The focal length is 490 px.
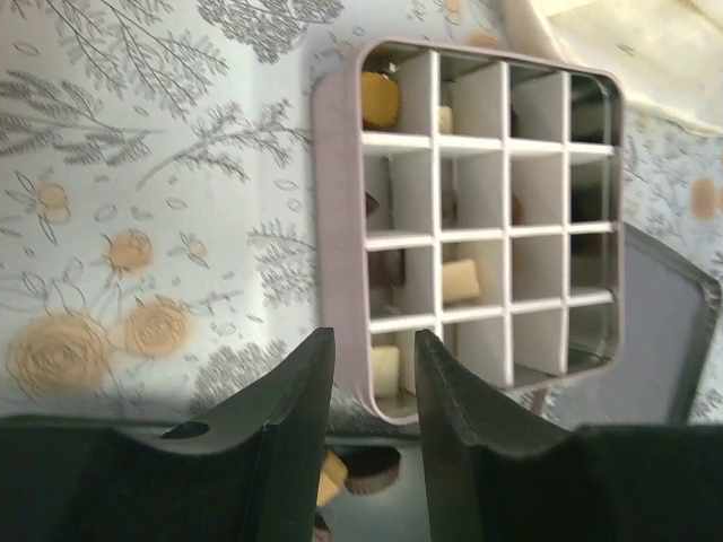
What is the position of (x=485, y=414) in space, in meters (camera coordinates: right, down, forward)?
(0.021, 0.024, 0.081)

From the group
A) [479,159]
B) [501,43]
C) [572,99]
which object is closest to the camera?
[479,159]

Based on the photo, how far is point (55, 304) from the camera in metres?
0.219

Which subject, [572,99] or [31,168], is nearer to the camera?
[31,168]

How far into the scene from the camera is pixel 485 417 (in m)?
0.079

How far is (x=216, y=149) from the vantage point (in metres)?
0.243

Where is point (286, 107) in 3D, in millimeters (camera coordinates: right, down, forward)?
(-39, -85, 256)

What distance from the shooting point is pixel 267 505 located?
6.7 cm

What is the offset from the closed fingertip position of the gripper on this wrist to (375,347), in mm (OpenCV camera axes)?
(4, 20, 110)

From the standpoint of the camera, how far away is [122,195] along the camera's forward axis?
8.95 inches

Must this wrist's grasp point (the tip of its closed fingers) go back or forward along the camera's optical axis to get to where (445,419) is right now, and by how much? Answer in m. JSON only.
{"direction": "back", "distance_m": 0.061}

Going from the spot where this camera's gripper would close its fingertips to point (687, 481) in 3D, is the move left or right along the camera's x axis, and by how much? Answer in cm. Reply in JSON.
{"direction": "right", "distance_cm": 1.7}

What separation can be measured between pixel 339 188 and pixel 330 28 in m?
0.096

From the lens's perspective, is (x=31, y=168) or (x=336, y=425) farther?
(x=336, y=425)

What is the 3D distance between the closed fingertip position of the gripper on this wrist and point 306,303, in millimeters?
125

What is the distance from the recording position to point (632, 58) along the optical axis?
343mm

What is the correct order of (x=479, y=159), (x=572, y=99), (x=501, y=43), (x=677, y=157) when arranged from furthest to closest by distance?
(x=677, y=157), (x=501, y=43), (x=572, y=99), (x=479, y=159)

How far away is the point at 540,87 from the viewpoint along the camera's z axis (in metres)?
0.276

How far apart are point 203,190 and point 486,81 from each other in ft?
0.520

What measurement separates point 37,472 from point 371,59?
24.2cm

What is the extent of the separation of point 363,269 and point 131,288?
4.33 inches

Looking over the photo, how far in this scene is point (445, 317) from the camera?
248 millimetres

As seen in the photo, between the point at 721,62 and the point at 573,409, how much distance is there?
296 mm

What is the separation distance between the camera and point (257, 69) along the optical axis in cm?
24.9

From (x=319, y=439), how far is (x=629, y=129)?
0.370 meters

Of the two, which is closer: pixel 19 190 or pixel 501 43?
pixel 19 190

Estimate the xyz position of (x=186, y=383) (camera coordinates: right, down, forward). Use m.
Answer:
(-0.087, 0.056, 0.245)
